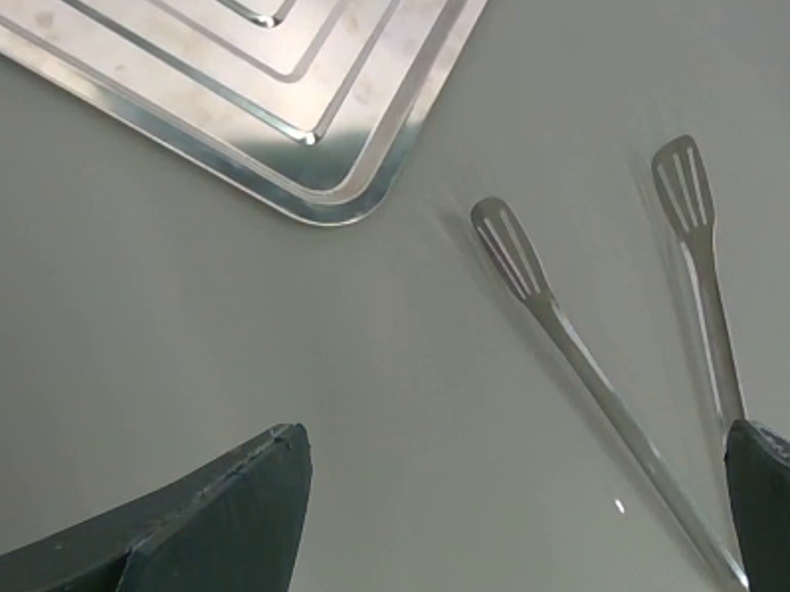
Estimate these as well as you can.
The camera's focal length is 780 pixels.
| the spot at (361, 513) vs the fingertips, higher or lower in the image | lower |
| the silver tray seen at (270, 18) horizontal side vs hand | left |
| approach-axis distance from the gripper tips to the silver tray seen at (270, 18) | 0.288 m |
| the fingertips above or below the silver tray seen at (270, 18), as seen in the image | below |
